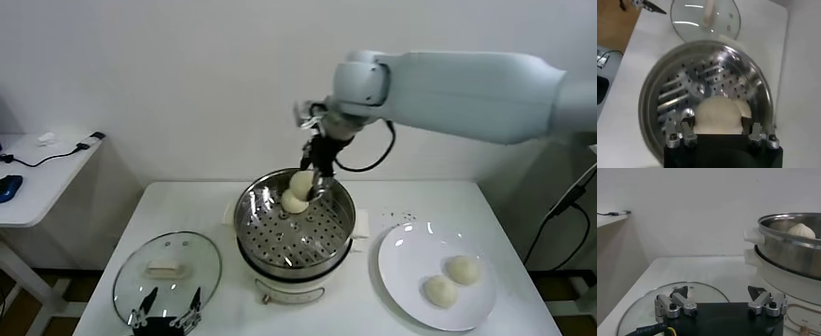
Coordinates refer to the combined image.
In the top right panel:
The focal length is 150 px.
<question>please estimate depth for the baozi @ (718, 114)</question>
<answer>227 millimeters</answer>
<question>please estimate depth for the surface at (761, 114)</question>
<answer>357 millimeters</answer>
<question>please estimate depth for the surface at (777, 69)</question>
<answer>612 millimeters</answer>
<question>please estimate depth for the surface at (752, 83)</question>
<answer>378 millimeters</answer>
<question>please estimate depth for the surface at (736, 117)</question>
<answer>228 millimeters</answer>
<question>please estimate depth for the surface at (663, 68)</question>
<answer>364 millimeters</answer>
